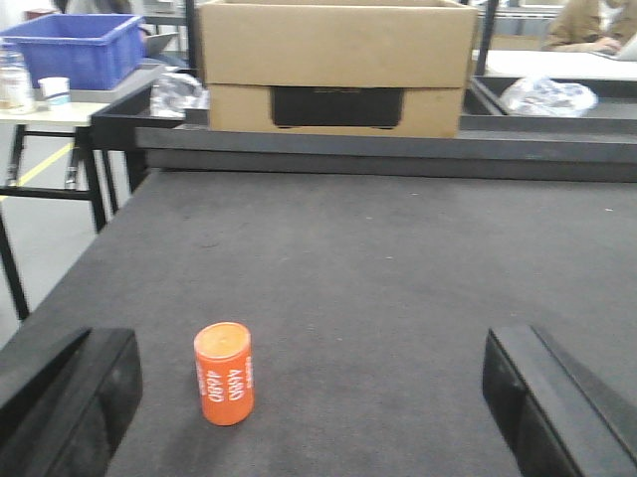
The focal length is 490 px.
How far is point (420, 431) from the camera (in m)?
0.44
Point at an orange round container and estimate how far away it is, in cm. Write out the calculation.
Position in the image: (222, 345)
Endpoints: (221, 323), (227, 424)
Apparent size = sqrt((227 - 221)^2 + (424 - 323)^2) = 101 px
Physical size ≈ 8.8 cm
Depth = focal length * physical size / apparent size = 490 * 8.8 / 101 = 42.7 cm
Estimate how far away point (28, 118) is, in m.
1.37
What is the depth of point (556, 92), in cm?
163.3
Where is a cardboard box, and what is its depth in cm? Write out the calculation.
Position in the image: (321, 67)
Endpoints: (204, 68), (467, 68)
Apparent size = 467 - 204 = 263 px
Physical size ≈ 45.9 cm
Depth = focal length * physical size / apparent size = 490 * 45.9 / 263 = 85.5 cm
